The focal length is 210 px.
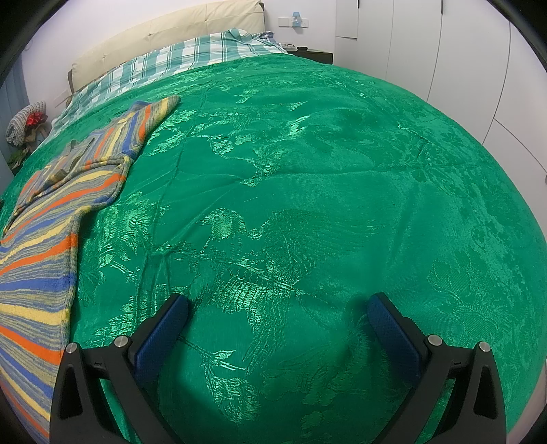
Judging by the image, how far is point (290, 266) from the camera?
10.8cm

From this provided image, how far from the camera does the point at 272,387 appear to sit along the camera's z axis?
0.248 feet

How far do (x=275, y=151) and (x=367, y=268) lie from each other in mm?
116

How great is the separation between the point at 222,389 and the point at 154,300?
0.060 metres

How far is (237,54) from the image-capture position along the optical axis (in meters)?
0.843

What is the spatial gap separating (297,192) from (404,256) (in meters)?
0.079

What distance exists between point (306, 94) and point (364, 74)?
0.226 m

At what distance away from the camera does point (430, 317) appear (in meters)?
0.084

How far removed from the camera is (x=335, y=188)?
5.40 inches

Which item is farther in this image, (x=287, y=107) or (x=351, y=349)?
(x=287, y=107)

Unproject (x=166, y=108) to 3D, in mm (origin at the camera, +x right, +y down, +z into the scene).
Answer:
(-158, -182, 234)

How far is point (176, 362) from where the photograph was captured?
0.081 meters

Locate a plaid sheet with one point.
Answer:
(178, 61)

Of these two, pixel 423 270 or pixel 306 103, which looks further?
pixel 306 103

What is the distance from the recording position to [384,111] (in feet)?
0.660

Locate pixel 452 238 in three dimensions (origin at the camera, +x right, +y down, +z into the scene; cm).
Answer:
(12.2, 0.4, 10.8)

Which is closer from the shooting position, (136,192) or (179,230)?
(179,230)

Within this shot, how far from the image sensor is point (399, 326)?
0.070 metres
